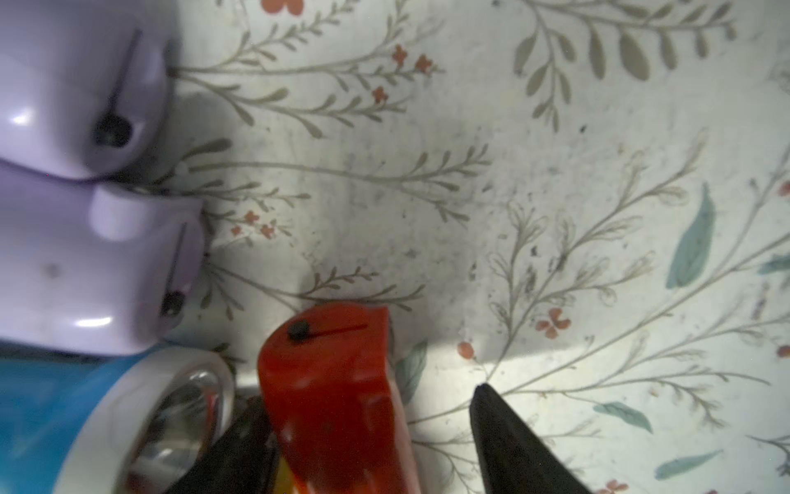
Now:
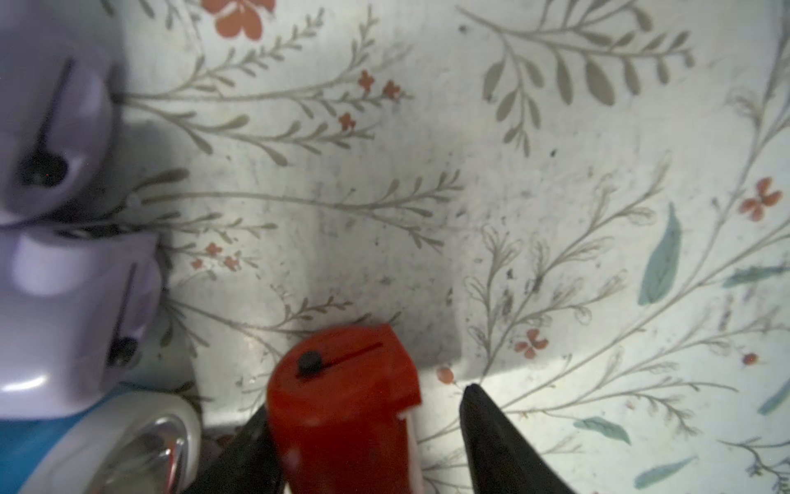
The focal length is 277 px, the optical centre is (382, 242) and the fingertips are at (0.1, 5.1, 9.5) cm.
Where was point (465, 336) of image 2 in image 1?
[487, 312]
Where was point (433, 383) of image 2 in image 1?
[453, 357]
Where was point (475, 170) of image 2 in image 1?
[503, 145]
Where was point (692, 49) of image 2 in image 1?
[734, 21]
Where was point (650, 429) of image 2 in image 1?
[674, 419]
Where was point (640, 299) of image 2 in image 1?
[668, 282]
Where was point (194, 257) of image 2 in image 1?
[233, 224]
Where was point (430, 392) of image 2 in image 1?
[450, 366]
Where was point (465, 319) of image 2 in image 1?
[487, 295]
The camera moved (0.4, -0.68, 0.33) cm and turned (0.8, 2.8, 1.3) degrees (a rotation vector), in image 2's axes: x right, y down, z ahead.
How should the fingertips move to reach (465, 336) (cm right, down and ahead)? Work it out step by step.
Match in image 1: (487, 312)
Lens distortion: small
With the camera's turn undone = (487, 312) rotated by (-0.8, -2.8, -1.3) degrees = (474, 313)
Disparity in y = 313 - 336 = -23 px
Pixels from centre = 313 - 242 = 71 px
Depth = (focal length · move down - pixels from centre · move ahead) / disparity = (277 · (-0.68) - 71 · 0.33) / (-23) = (-188.36 - 23.43) / (-23) = -211.79 / (-23) = 9.2 cm
Right of the camera ≈ 2.8 cm
Down from the camera ≈ 2.9 cm
From the fingertips = (right, down, depth) - fingertips = (2.8, 2.9, 9.2) - (0.1, 5.1, 9.5) = (2.7, -2.2, -0.3) cm
Between the fingers? no
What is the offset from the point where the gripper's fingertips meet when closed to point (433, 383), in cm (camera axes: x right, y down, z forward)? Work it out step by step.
Match in image 1: (453, 357)
Lens distortion: small
With the camera's turn undone = (453, 357) rotated by (-0.8, -2.8, -1.3) degrees = (442, 359)
Disparity in y = 359 - 383 = -24 px
Pixels from centre = 359 - 242 = 117 px
Depth = (focal length · move down - pixels from centre · move ahead) / disparity = (277 · (-0.68) - 117 · 0.33) / (-24) = (-188.36 - 38.61) / (-24) = -226.97 / (-24) = 9.5 cm
Right of the camera ≈ 1.7 cm
Down from the camera ≈ 4.5 cm
From the fingertips = (right, down, depth) - fingertips = (1.7, 4.5, 9.5) - (0.1, 5.1, 9.5) = (1.6, -0.6, 0.0) cm
Between the fingers? yes
